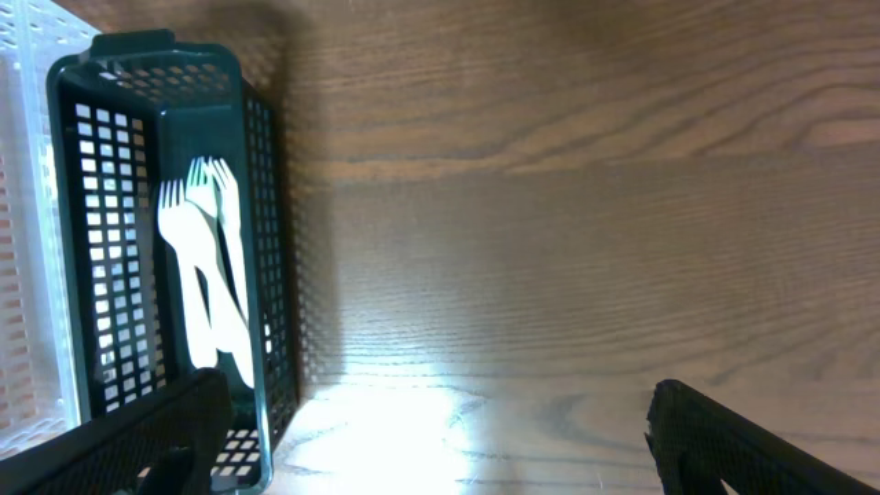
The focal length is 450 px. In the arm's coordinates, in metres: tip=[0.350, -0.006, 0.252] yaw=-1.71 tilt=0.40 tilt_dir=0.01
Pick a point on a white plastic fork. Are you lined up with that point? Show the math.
White plastic fork: at (172, 213)
Where the gripper would land: (458, 279)
Error right in the image ≈ -0.225 m
Error up in the image ≈ 0.051 m
Image right, in the arm's axes = (cos(yaw), sin(yaw)) = (cos(-1.71), sin(-1.71)) = (-0.139, -0.990)
Image up, in the arm's axes = (-sin(yaw), cos(yaw)) = (0.990, -0.139)
Move = error right × image right + error up × image up = -0.225 × (-0.139, -0.990) + 0.051 × (0.990, -0.139) = (0.082, 0.216) m
New position = tip + move = (0.350, -0.006) + (0.082, 0.216) = (0.432, 0.210) m
Distance to move = √(0.082² + 0.216²) = 0.231 m
Lined up (within 0.02 m)? 0.231 ≥ 0.02, so no
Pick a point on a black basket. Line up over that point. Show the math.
Black basket: at (154, 102)
Where the gripper would land: (458, 279)
Error right in the image ≈ -0.235 m
Error up in the image ≈ 0.138 m
Image right, in the arm's axes = (cos(yaw), sin(yaw)) = (cos(-1.71), sin(-1.71)) = (-0.139, -0.990)
Image up, in the arm's axes = (-sin(yaw), cos(yaw)) = (0.990, -0.139)
Move = error right × image right + error up × image up = -0.235 × (-0.139, -0.990) + 0.138 × (0.990, -0.139) = (0.169, 0.213) m
New position = tip + move = (0.350, -0.006) + (0.169, 0.213) = (0.519, 0.207) m
Distance to move = √(0.169² + 0.213²) = 0.272 m
Lined up already (within 0.02 m)? 0.272 ≥ 0.02, so no
